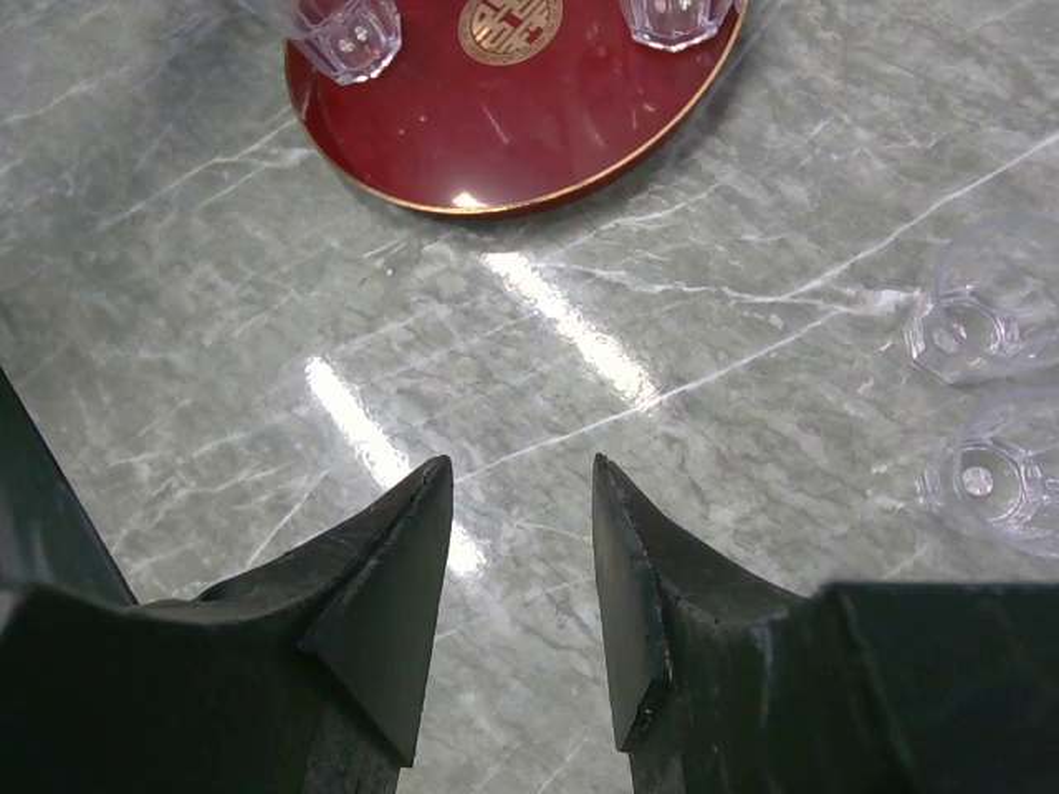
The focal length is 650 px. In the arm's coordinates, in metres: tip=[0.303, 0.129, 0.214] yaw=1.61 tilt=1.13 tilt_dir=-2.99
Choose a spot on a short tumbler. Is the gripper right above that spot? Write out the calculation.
Short tumbler: pixel (990, 480)
Where the gripper would land: (625, 520)
Gap right in the image ~ 0.173 m
Gap up in the image ~ 0.018 m
Image right, in the arm's axes = (cos(yaw), sin(yaw)) = (cos(1.61), sin(1.61)) = (-0.039, 0.999)
Image up, in the arm's axes = (-sin(yaw), cos(yaw)) = (-0.999, -0.039)
Move = gap right * image right + gap up * image up = 0.173 * (-0.039, 0.999) + 0.018 * (-0.999, -0.039) = (-0.025, 0.172) m
Target = tip + move = (0.303, 0.129) + (-0.025, 0.172) = (0.278, 0.301) m
Length of the move = sqrt((-0.025)**2 + 0.172**2) = 0.174 m
Lined up (within 0.02 m)? 0.174 >= 0.02, so no
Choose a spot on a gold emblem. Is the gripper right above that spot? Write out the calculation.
Gold emblem: pixel (502, 32)
Where the gripper would land: (625, 520)
Gap right in the image ~ -0.072 m
Gap up in the image ~ 0.313 m
Image right, in the arm's axes = (cos(yaw), sin(yaw)) = (cos(1.61), sin(1.61)) = (-0.039, 0.999)
Image up, in the arm's axes = (-sin(yaw), cos(yaw)) = (-0.999, -0.039)
Move = gap right * image right + gap up * image up = -0.072 * (-0.039, 0.999) + 0.313 * (-0.999, -0.039) = (-0.310, -0.084) m
Target = tip + move = (0.303, 0.129) + (-0.310, -0.084) = (-0.007, 0.045) m
Length of the move = sqrt((-0.310)**2 + (-0.084)**2) = 0.321 m
Lined up (within 0.02 m)? 0.321 >= 0.02, so no
